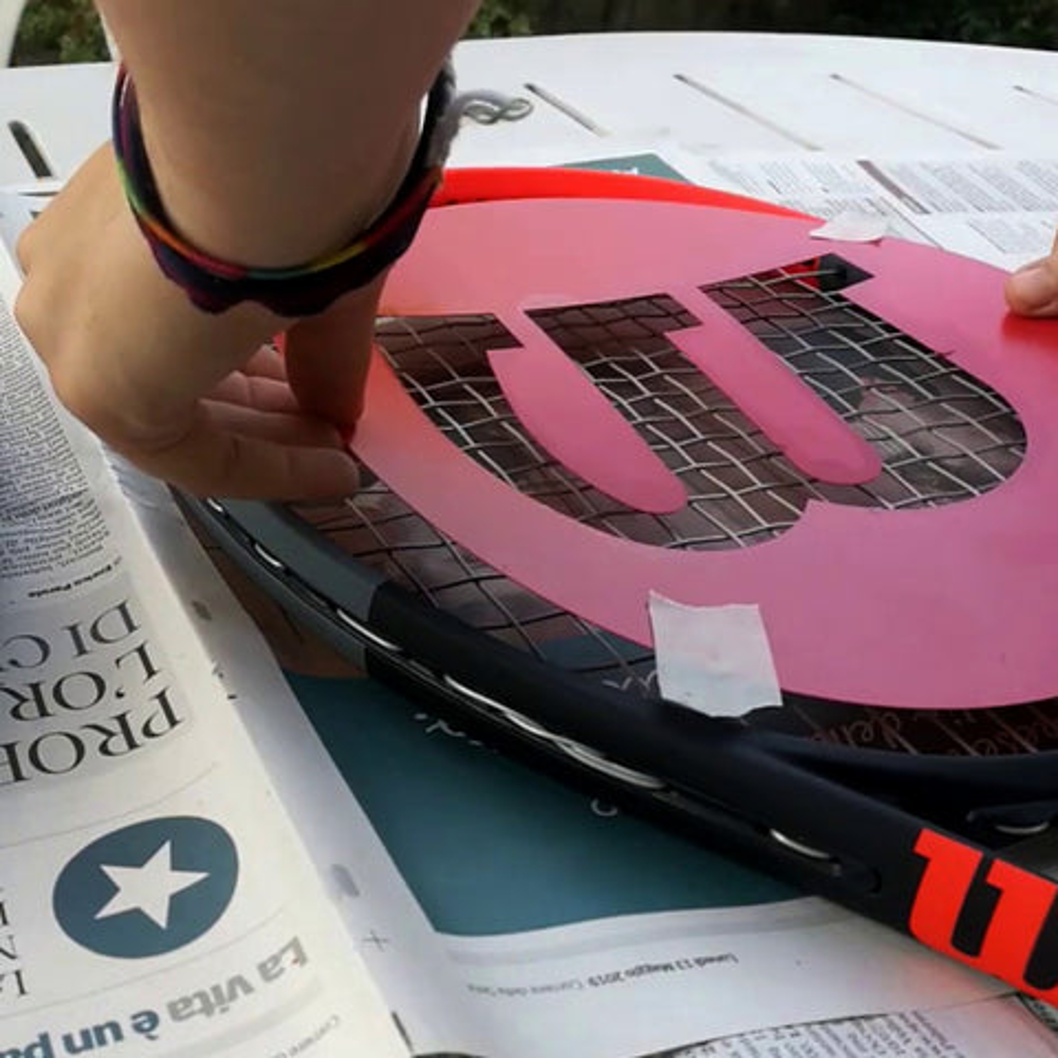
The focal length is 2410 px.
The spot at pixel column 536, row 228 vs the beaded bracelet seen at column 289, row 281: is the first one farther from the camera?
yes

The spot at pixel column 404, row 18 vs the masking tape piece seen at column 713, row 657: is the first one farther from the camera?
no

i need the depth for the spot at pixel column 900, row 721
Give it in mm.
The spot at pixel column 900, row 721 has a depth from the camera of 624 millimeters.

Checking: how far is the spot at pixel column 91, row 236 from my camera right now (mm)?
In this image, the depth of the spot at pixel column 91, row 236 is roughly 572 millimeters.

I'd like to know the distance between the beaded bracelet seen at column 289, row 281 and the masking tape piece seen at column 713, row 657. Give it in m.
A string stretched from the beaded bracelet seen at column 289, row 281 to the masking tape piece seen at column 713, row 657 would measure 0.145 meters.

